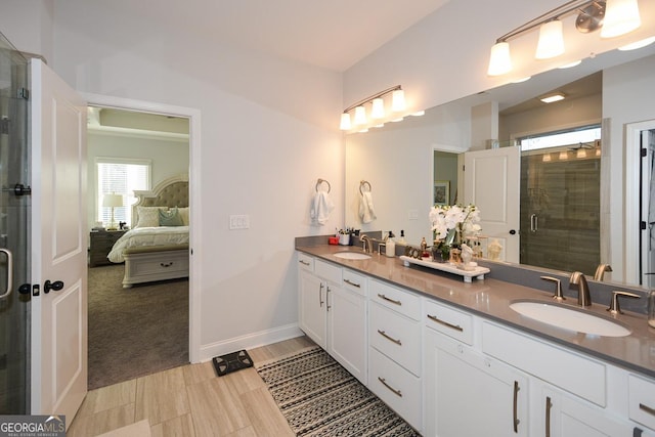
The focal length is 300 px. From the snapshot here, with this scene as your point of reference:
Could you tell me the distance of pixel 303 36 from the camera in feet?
8.15

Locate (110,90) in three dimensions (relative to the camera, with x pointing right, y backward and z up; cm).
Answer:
(-156, -214, 92)

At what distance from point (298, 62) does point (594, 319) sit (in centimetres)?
292

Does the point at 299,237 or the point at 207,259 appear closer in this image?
the point at 207,259

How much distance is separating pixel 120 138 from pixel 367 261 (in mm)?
6702

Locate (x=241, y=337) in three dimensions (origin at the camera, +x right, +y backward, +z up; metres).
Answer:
(-0.79, -2.70, -1.08)

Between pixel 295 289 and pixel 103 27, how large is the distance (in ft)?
8.47

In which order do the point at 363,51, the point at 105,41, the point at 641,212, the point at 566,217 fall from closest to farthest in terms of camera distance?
the point at 641,212 → the point at 566,217 → the point at 105,41 → the point at 363,51

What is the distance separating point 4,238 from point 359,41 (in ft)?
8.90

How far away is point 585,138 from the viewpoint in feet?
4.80

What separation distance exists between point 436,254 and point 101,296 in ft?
14.6

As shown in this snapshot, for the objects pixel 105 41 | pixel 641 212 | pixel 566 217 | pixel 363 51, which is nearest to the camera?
pixel 641 212

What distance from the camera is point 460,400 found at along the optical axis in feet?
4.49

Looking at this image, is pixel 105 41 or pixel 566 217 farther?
pixel 105 41

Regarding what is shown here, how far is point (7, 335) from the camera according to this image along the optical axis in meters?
1.48

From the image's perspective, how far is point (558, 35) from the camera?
1.47 metres

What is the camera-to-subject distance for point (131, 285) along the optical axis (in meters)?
4.55

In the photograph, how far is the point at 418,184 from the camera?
2398 millimetres

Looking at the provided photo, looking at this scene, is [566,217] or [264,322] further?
[264,322]

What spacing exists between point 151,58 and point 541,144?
2.73 meters

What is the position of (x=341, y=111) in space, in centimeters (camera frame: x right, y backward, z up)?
(15, -321, 116)

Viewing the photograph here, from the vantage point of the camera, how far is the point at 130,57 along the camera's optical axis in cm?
220

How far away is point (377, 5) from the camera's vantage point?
2.10 m
